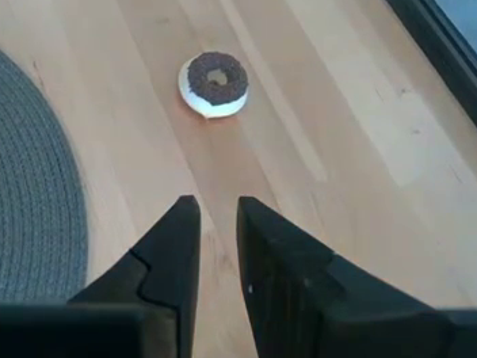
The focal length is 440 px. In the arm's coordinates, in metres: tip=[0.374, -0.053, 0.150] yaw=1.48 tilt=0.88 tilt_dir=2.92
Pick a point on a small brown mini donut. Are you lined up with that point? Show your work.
Small brown mini donut: at (214, 82)
Spot straight below the gripper: (147, 324)
Error right in the image ≈ 0.039 m
Error up in the image ≈ 0.157 m
Image right, in the arm's axes = (cos(yaw), sin(yaw)) = (cos(1.48), sin(1.48)) = (0.091, 0.996)
Image up, in the arm's axes = (-sin(yaw), cos(yaw)) = (-0.996, 0.091)
Move = error right * image right + error up * image up = 0.039 * (0.091, 0.996) + 0.157 * (-0.996, 0.091) = (-0.153, 0.053) m
Target = tip + move = (0.374, -0.053) + (-0.153, 0.053) = (0.221, 0.000) m
Length of the move = sqrt((-0.153)^2 + 0.053^2) = 0.162 m
Lined up (within 0.02 m)? 0.162 >= 0.02, so no
